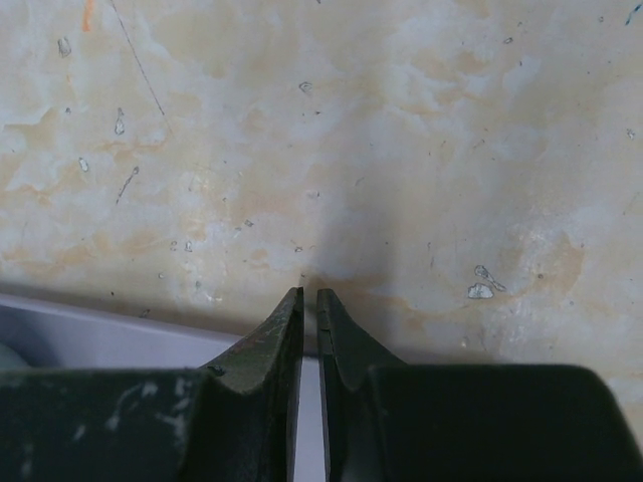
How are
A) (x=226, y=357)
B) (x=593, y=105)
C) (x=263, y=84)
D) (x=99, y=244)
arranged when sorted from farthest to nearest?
(x=99, y=244), (x=263, y=84), (x=593, y=105), (x=226, y=357)

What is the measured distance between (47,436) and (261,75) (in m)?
0.14

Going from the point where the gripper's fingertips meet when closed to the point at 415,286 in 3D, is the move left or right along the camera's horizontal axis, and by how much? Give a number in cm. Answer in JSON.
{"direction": "right", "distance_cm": 3.8}

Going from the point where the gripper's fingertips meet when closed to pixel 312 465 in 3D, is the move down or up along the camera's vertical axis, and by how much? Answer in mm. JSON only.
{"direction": "down", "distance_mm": 72}

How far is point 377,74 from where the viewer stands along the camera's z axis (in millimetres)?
135

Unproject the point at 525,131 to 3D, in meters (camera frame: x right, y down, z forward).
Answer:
(0.067, -0.037, 0.128)

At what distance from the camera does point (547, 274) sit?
0.439ft

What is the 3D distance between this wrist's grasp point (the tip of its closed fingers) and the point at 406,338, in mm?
39

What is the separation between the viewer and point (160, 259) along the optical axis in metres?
0.17

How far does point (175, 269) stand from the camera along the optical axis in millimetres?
164

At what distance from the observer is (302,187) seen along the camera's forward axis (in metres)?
0.15

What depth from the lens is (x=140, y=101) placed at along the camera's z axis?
15.5 cm

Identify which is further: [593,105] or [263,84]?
[263,84]

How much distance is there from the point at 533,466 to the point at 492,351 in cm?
12.4

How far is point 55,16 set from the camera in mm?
157

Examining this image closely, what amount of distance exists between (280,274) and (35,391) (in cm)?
12.2

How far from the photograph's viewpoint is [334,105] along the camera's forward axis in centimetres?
14.0

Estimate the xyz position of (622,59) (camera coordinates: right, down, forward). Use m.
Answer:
(0.092, -0.057, 0.119)

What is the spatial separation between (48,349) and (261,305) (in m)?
0.11

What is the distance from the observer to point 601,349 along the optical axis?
0.439ft

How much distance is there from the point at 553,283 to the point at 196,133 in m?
0.14

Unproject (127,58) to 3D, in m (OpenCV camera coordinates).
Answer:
(-0.077, -0.073, 0.153)

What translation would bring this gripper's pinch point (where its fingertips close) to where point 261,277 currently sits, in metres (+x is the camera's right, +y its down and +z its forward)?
(-0.020, -0.007, 0.007)

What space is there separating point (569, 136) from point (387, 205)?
0.06 metres

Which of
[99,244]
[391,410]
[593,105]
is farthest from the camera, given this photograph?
[99,244]

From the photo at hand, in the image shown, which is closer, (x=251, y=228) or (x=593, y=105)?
(x=593, y=105)

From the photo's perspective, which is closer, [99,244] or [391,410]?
[391,410]
